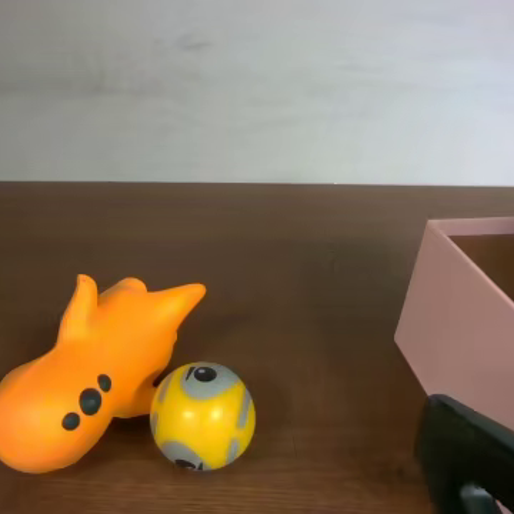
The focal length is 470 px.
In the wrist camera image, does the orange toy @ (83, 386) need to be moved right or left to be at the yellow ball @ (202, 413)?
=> right
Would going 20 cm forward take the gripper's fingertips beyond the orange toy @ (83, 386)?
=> yes
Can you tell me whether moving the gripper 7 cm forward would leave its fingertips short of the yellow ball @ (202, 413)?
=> yes
